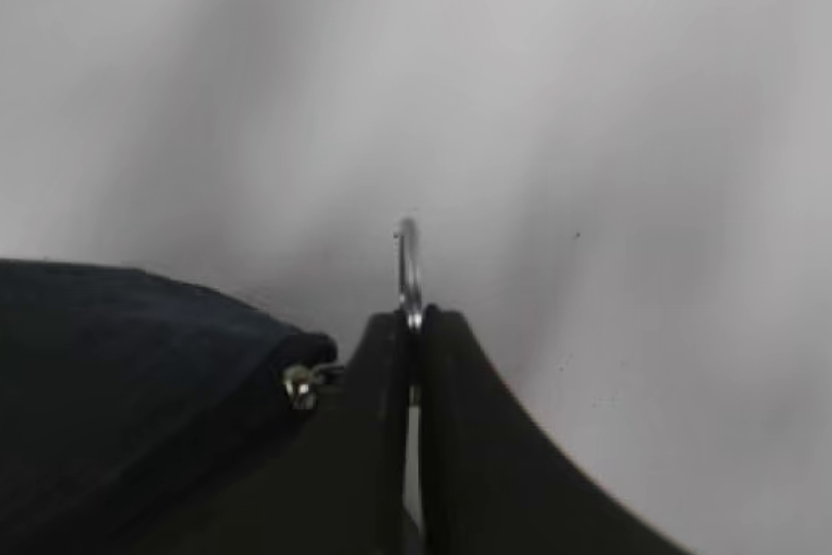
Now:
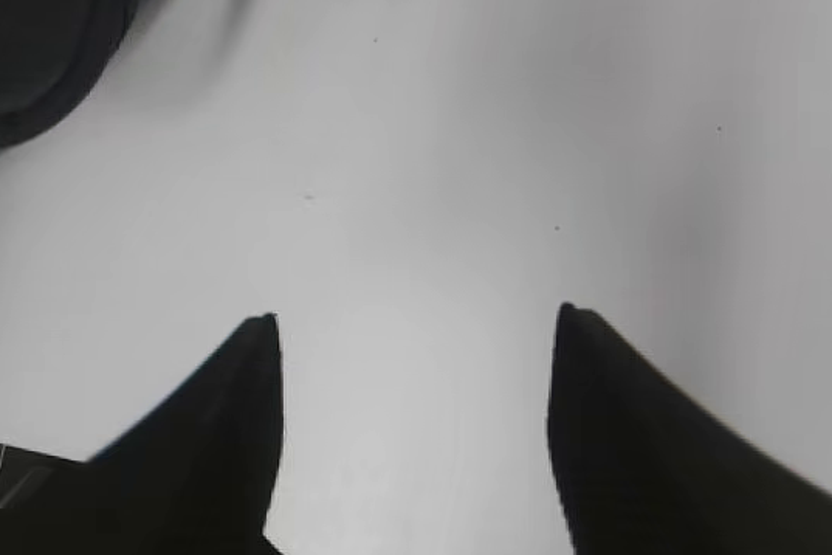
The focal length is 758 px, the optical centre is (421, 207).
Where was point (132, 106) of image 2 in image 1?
out of view
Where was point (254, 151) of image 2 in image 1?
out of view
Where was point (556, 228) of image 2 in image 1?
out of view
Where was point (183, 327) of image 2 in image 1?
out of view
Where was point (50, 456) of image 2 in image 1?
out of view
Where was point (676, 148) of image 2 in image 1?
out of view
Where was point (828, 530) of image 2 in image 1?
on the gripper
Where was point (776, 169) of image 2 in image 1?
out of view
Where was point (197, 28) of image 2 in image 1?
out of view
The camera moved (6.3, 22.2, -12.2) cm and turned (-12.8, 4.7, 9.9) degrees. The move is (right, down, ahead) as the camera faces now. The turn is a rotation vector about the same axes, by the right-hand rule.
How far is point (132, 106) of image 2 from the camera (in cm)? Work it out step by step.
In image 1: out of view, so can't triangulate
Depth by eye: about 36.4 cm
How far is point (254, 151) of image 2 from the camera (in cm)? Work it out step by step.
In image 1: out of view, so can't triangulate
Depth by eye: about 36.0 cm
